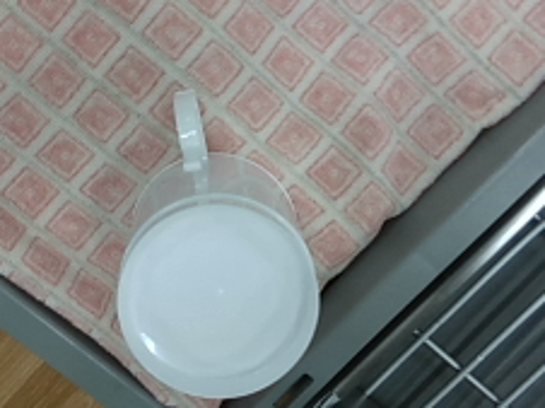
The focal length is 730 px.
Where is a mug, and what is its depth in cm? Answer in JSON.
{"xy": [218, 293], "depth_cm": 24.4}
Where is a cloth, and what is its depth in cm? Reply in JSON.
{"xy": [34, 44], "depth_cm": 29.6}
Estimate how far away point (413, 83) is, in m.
0.309
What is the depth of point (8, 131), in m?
0.300
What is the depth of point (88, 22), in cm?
29.4
